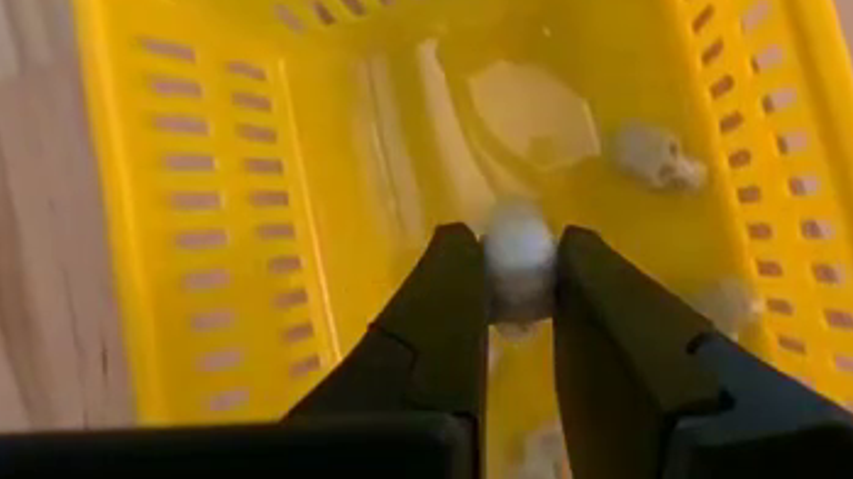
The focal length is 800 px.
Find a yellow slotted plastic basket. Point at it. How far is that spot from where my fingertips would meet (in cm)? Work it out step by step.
Where the fingertips would meet: pixel (537, 261), depth ≈ 10.9 cm
Yellow slotted plastic basket: pixel (387, 18), depth ≈ 17.2 cm
Ahead = object depth - fingertip depth = 17.2 - 10.9 = 6.3 cm
Right of the fingertips ≈ -2.6 cm
Down from the fingertips ≈ -4.2 cm
Straight-line distance = sqrt(ahead^2 + right^2 + down^2) = sqrt(6.3^2 + (-2.6)^2 + (-4.2)^2) = 8.0 cm
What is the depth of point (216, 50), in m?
0.156
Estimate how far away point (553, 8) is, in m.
0.172
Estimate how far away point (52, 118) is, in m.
0.193
